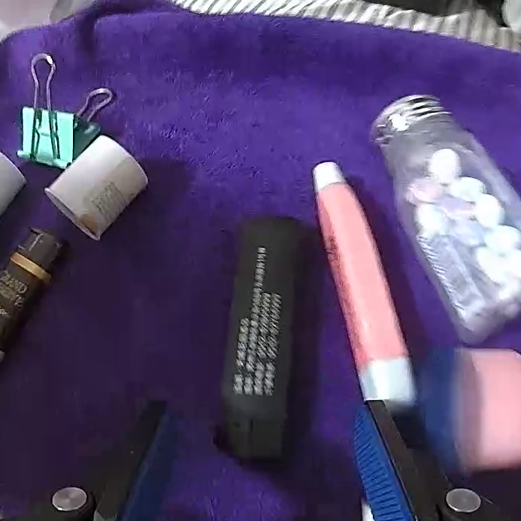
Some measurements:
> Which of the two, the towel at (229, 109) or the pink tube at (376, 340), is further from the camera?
The towel is further.
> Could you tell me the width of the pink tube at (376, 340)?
I'd estimate 1.5 cm.
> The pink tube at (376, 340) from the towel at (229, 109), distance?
Best guess: 12.6 cm.
